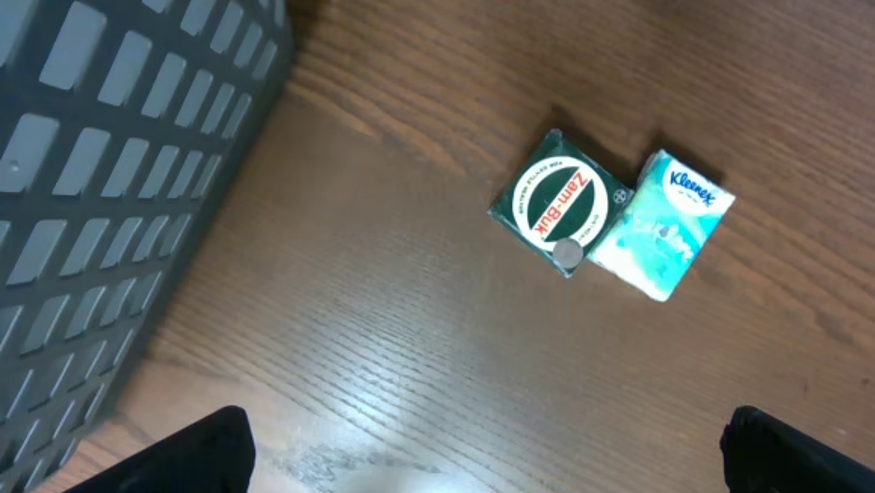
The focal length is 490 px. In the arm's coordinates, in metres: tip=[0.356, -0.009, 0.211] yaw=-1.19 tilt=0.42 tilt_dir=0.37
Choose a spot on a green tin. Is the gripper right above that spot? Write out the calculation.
Green tin: at (561, 203)
Where the gripper would land: (477, 304)
Offset right in the image ≈ 0.047 m
Offset up in the image ≈ 0.062 m
Image right, in the arm's axes = (cos(yaw), sin(yaw)) = (cos(-1.19), sin(-1.19)) = (0.372, -0.928)
Image up, in the arm's axes = (-sin(yaw), cos(yaw)) = (0.928, 0.372)
Move = offset right · image right + offset up · image up = 0.047 · (0.372, -0.928) + 0.062 · (0.928, 0.372) = (0.075, -0.021) m
Target = tip + move = (0.356, -0.009) + (0.075, -0.021) = (0.431, -0.030) m
Distance to move = √(0.075² + (-0.021)²) = 0.078 m
Lined up (within 0.02 m)? 0.078 ≥ 0.02, so no
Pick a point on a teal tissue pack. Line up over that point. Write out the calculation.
Teal tissue pack: at (649, 248)
Where the gripper would land: (477, 304)
Offset right in the image ≈ 0.097 m
Offset up in the image ≈ 0.037 m
Image right, in the arm's axes = (cos(yaw), sin(yaw)) = (cos(-1.19), sin(-1.19)) = (0.372, -0.928)
Image up, in the arm's axes = (-sin(yaw), cos(yaw)) = (0.928, 0.372)
Move = offset right · image right + offset up · image up = 0.097 · (0.372, -0.928) + 0.037 · (0.928, 0.372) = (0.070, -0.076) m
Target = tip + move = (0.356, -0.009) + (0.070, -0.076) = (0.426, -0.085) m
Distance to move = √(0.070² + (-0.076)²) = 0.103 m
Lined up to begin with (within 0.02 m)? 0.103 ≥ 0.02, so no
